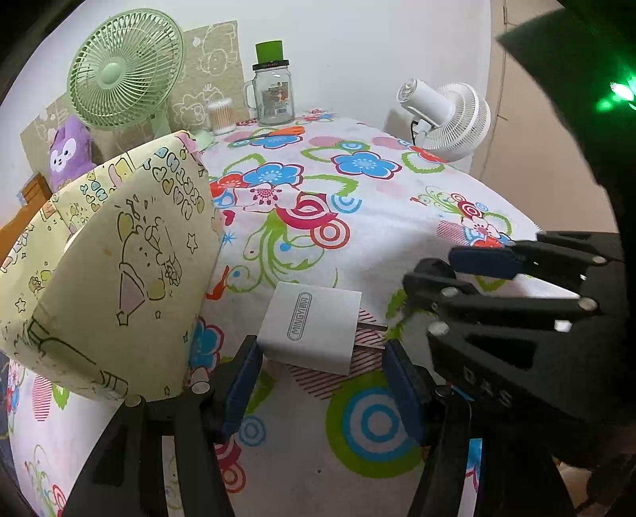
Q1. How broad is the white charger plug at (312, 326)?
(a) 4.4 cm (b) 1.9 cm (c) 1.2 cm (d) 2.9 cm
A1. a

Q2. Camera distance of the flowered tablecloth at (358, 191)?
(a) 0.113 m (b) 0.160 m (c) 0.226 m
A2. c

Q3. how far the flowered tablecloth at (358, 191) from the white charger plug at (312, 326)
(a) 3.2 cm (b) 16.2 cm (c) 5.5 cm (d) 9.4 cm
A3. b

